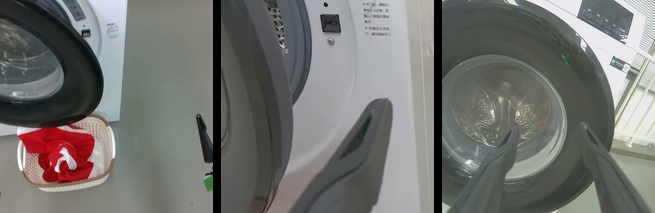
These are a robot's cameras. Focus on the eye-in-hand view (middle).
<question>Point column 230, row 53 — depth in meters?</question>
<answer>0.319 meters.</answer>
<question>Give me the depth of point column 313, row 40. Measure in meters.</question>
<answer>0.476 meters.</answer>
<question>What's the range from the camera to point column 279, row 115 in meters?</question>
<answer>0.351 meters.</answer>
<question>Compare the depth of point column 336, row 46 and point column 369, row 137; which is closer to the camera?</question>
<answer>Point column 369, row 137.</answer>
